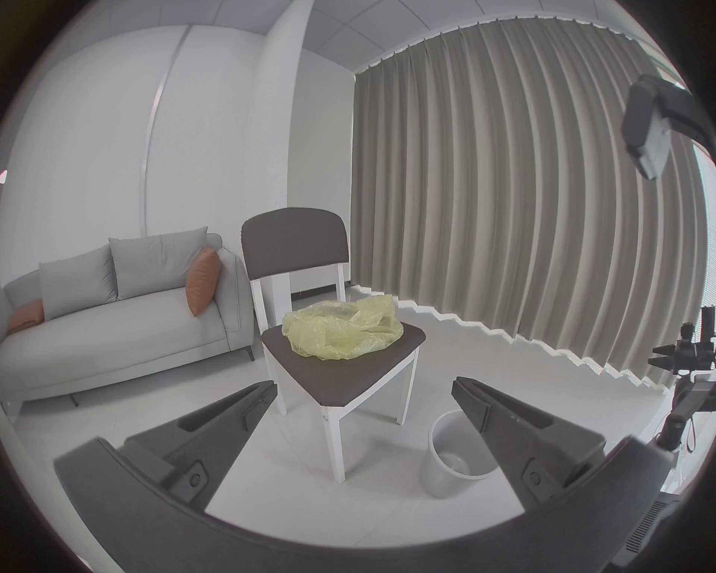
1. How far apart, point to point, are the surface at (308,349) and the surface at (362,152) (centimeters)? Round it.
239 centimeters
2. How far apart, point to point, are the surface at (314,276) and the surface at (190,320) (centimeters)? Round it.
142 centimeters
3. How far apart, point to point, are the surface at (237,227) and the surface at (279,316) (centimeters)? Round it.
82 centimeters
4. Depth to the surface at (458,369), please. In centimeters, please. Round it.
98 centimeters
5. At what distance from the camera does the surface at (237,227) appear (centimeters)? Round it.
134 centimeters
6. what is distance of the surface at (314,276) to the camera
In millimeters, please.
2089 millimeters
